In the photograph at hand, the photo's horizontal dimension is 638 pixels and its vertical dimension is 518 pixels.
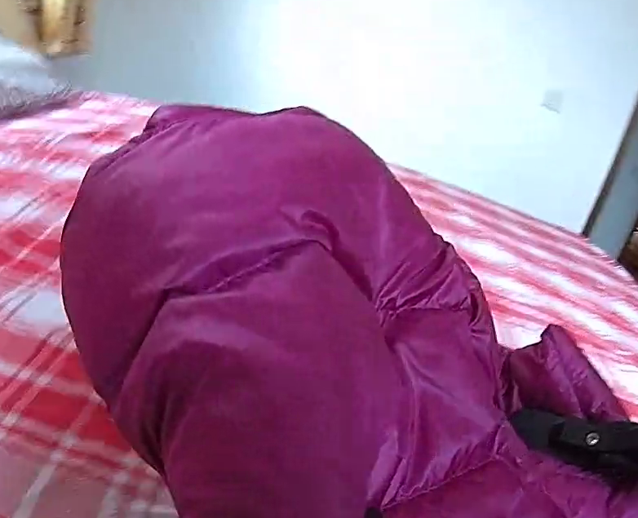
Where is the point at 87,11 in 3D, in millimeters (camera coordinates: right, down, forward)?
(-747, -905, 1455)

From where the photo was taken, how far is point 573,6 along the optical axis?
1907mm

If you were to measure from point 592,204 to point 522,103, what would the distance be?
2.047ft

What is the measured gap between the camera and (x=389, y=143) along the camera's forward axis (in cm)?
220.6

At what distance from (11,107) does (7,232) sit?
0.661 metres

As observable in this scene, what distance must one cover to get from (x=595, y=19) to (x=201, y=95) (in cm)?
183.3

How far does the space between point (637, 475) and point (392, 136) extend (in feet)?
7.040

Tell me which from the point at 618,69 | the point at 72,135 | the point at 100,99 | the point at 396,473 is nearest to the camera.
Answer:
the point at 396,473

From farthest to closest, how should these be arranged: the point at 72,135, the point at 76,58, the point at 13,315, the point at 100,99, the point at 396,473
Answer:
the point at 76,58, the point at 100,99, the point at 72,135, the point at 13,315, the point at 396,473

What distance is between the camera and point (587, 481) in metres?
0.158

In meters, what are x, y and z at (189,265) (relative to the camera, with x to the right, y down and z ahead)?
(-0.030, 0.001, 0.114)

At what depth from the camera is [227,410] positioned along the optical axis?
0.096m

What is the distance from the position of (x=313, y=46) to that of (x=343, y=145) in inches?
82.33

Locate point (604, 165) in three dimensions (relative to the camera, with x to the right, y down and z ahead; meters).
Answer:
(1.387, -0.547, 2.189)

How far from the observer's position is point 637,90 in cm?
202.2

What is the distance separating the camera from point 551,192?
226.1 cm

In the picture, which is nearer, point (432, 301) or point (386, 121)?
point (432, 301)

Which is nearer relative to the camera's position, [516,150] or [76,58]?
[76,58]

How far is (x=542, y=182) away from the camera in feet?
7.375

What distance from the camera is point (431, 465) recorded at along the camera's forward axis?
0.132 meters

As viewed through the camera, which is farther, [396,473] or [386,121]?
[386,121]

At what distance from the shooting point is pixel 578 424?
17.6 centimetres
